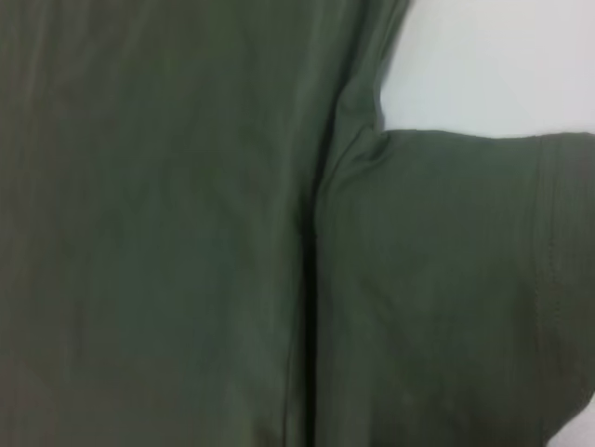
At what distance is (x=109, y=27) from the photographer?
0.337m

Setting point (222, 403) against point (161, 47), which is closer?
point (222, 403)

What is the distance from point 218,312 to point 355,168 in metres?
0.087

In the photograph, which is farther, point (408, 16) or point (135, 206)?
point (135, 206)

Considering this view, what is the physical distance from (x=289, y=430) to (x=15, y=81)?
29.3 cm

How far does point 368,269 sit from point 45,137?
22.2cm

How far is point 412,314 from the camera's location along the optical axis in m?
0.216

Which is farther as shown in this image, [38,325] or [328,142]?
[38,325]

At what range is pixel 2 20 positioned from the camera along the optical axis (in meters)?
0.398

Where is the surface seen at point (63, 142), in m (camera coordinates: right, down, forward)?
(-0.138, -0.048, 0.329)

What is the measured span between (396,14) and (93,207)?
0.599ft

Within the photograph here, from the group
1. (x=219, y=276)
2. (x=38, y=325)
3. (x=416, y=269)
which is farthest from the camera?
(x=38, y=325)

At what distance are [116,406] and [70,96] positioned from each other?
18.3cm

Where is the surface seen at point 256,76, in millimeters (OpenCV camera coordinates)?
(-23, -72, 274)

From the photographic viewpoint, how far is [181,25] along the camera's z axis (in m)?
0.307

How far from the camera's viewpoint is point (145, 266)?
276mm

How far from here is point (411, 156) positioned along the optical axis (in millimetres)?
236

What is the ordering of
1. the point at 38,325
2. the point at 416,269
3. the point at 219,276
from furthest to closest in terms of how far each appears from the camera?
the point at 38,325
the point at 219,276
the point at 416,269

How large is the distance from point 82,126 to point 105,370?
0.460ft

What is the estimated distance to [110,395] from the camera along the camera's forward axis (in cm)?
26.7

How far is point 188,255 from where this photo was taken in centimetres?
26.6

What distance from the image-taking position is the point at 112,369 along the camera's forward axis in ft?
0.885

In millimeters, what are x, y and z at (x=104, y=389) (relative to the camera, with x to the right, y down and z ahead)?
(-94, 78, 270)
